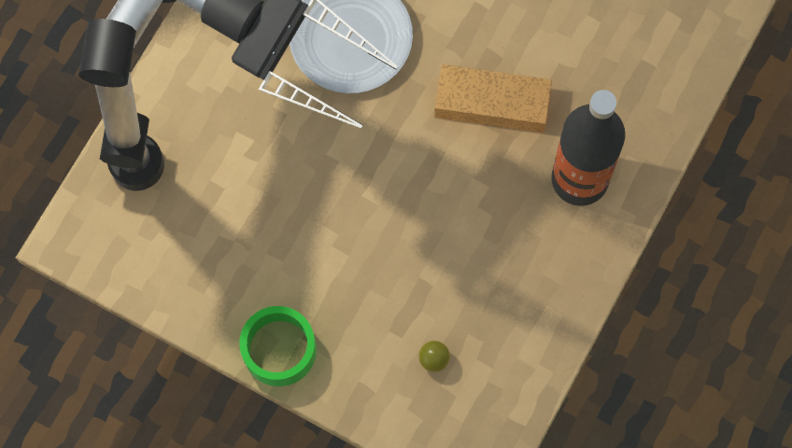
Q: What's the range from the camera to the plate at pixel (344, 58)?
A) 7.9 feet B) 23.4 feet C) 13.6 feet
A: A)
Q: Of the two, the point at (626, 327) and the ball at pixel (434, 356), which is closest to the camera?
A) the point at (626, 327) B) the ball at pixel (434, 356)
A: B)
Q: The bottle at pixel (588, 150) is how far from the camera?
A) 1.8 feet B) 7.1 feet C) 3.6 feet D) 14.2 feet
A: B)
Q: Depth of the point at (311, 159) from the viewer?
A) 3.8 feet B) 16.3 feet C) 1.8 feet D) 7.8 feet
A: D)
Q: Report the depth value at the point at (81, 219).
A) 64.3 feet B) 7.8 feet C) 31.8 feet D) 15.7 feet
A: B)
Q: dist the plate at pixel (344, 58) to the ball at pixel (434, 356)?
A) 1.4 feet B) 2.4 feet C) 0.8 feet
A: A)
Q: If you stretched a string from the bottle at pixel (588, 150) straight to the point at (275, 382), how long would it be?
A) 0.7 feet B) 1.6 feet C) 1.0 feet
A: B)
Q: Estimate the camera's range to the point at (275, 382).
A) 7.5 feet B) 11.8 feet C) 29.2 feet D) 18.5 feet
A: A)
